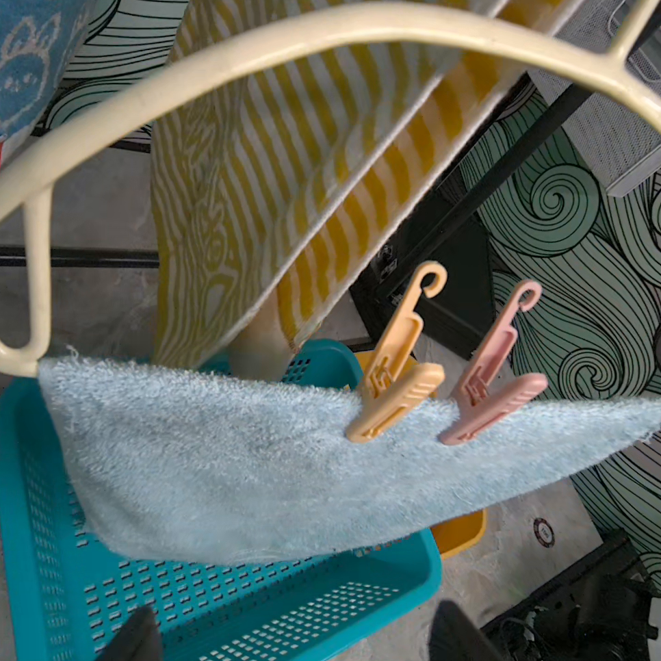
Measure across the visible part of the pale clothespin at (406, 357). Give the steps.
Real size: about 2.9 cm
Endpoints: (378, 344), (443, 376)
Apparent size = sqrt((443 - 378)^2 + (376 - 344)^2) = 72 px
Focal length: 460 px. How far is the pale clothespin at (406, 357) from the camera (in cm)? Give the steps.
Distance = focal length * real size / apparent size = 460 * 2.9 / 72 = 18.5 cm
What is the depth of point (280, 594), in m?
0.464
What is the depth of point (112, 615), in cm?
39.6
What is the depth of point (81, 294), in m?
0.514
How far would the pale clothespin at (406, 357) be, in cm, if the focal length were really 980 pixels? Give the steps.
Distance = focal length * real size / apparent size = 980 * 2.9 / 72 = 39.5 cm
